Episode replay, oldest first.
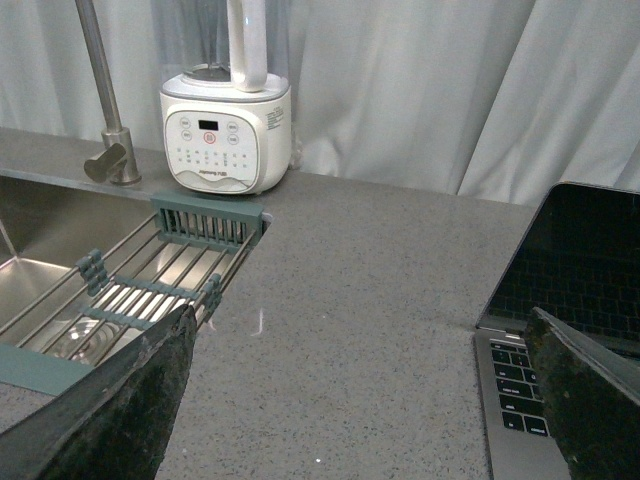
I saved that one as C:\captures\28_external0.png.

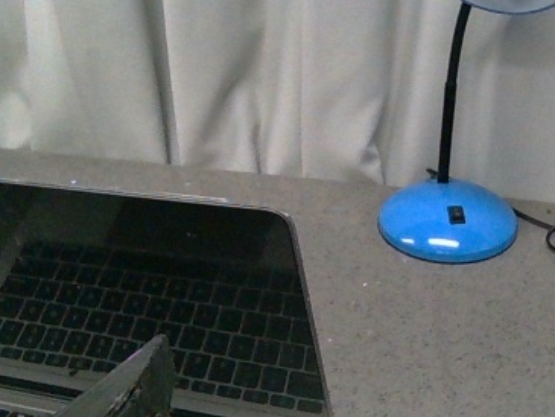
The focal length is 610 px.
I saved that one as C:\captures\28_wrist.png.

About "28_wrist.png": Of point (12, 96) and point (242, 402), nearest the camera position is point (242, 402).
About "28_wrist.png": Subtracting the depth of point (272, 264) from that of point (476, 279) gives 25.5 cm.
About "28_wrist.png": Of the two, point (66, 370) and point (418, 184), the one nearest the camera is point (66, 370).
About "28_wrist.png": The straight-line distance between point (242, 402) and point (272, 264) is 13.5 cm.
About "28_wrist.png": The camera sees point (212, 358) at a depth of 34.3 cm.
